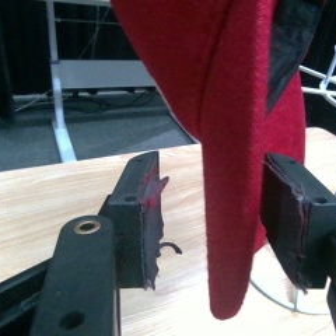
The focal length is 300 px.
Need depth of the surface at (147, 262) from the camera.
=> about 8.2 cm
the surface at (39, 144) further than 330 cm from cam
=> no
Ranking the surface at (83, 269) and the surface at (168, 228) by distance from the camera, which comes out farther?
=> the surface at (168, 228)
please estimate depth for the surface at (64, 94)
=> about 202.2 cm
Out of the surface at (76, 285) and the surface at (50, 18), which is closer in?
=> the surface at (76, 285)
